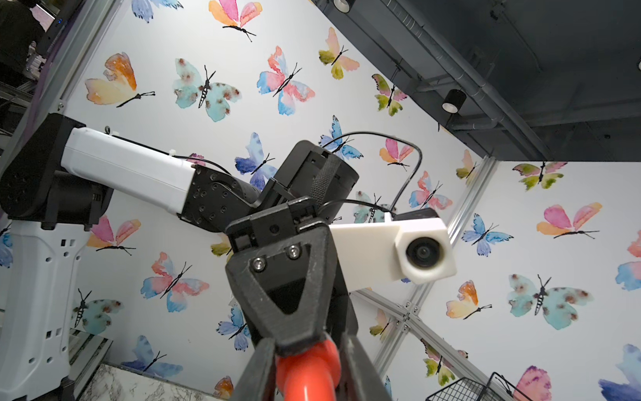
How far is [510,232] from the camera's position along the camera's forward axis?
74.3cm

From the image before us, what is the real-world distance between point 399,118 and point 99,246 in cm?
83.9

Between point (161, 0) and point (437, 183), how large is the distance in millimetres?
847

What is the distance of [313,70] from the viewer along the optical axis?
2.258 feet

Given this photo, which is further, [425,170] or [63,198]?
[425,170]

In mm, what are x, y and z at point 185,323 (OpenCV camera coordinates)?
(-354, 298, 652)

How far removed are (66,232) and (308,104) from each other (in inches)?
21.95

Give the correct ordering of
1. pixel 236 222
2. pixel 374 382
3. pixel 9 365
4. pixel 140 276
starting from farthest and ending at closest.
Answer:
1. pixel 140 276
2. pixel 9 365
3. pixel 236 222
4. pixel 374 382

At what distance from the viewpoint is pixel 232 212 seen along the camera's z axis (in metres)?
0.241

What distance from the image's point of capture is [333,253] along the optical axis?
0.499ft

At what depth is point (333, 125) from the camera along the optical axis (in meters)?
0.732

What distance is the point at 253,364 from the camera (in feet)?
0.253

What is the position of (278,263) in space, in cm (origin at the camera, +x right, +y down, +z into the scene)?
(-2.4, 3.3, 14.6)

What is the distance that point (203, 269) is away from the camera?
65.0cm

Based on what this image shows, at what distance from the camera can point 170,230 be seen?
60.5cm

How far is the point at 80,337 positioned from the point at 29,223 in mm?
437

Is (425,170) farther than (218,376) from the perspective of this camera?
Yes

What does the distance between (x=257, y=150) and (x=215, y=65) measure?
20.2 centimetres

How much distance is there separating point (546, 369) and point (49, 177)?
88.6cm

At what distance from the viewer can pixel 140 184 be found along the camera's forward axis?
0.268 meters

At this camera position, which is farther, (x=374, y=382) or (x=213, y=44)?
(x=213, y=44)

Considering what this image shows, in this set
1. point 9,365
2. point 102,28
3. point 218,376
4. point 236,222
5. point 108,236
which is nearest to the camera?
point 236,222

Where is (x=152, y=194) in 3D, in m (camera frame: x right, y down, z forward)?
(-0.179, -0.006, 0.264)
